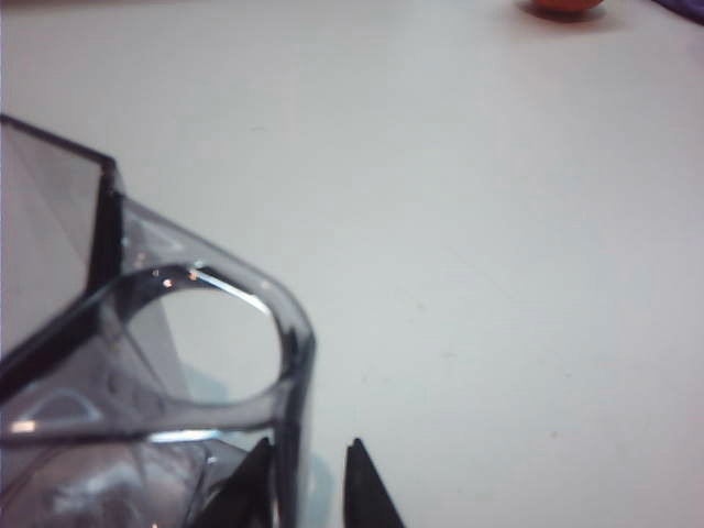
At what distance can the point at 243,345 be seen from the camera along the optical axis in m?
0.184

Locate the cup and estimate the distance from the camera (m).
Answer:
(199, 331), 0.187 m

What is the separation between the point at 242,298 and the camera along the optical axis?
0.199 metres

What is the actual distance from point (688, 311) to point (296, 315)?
15.6 centimetres

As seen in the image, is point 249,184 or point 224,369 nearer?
point 224,369

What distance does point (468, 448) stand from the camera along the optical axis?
0.524 feet

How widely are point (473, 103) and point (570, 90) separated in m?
0.070

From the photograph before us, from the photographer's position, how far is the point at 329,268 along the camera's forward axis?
21.3 centimetres

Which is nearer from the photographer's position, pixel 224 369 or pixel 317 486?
pixel 317 486

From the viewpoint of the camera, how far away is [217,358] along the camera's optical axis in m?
0.180

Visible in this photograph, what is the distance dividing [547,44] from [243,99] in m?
0.237

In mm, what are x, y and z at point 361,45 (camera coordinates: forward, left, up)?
(377, -2, 163)

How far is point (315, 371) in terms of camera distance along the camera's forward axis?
178 mm

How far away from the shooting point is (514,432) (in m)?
0.164

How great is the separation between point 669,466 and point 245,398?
13.7 cm

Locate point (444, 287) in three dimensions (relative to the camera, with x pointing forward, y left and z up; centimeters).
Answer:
(20.8, -3.6, -1.0)

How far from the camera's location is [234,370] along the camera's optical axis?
0.580 feet

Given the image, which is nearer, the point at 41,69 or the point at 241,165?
the point at 241,165
